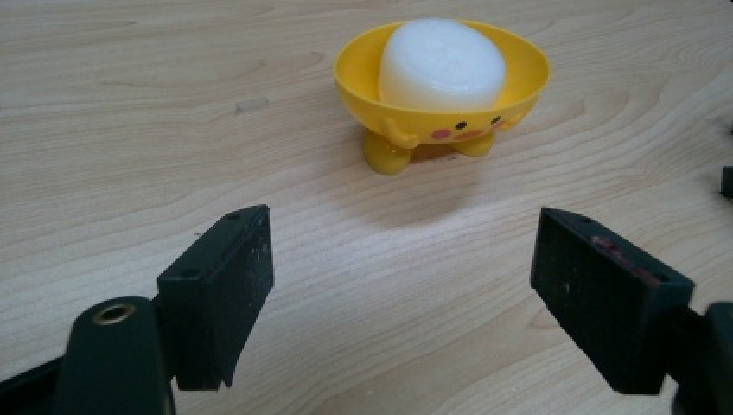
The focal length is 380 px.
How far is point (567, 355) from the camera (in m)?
0.183
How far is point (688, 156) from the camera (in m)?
0.278
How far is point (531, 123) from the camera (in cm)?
26.9
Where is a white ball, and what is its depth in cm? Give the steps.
Location: (441, 71)
Edge pixels: (381, 64), (503, 64)
Span in pixels = 503 - 381 = 122 px
Physical span ~ 6.3 cm
Distance from the camera = focal length * physical span / span in pixels = 380 * 6.3 / 122 = 19.6 cm
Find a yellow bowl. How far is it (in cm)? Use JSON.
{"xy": [400, 127], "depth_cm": 18.5}
